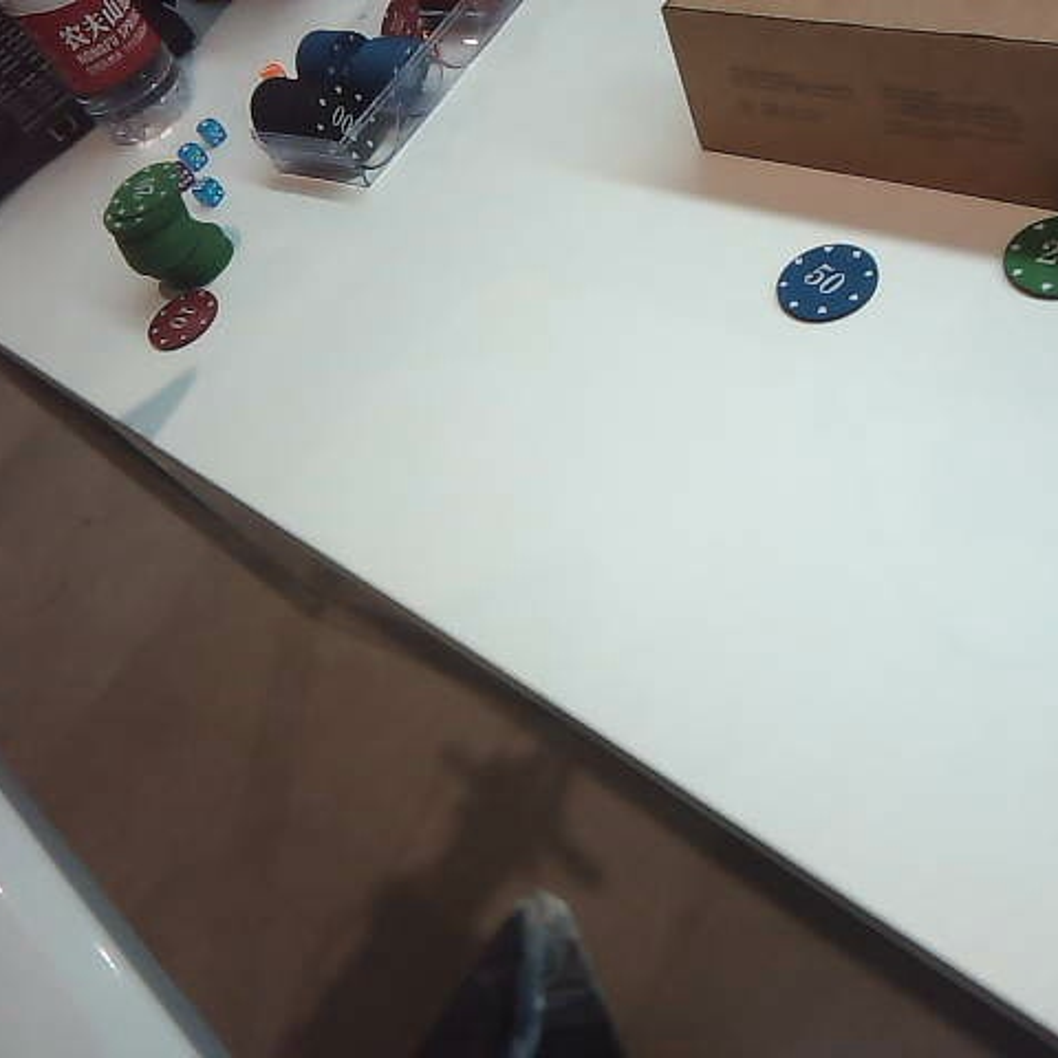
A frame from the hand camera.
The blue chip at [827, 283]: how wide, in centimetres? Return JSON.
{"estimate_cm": 3.9}
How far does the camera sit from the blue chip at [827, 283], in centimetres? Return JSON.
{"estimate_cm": 38.4}
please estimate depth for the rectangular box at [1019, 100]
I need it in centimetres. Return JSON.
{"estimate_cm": 34.4}
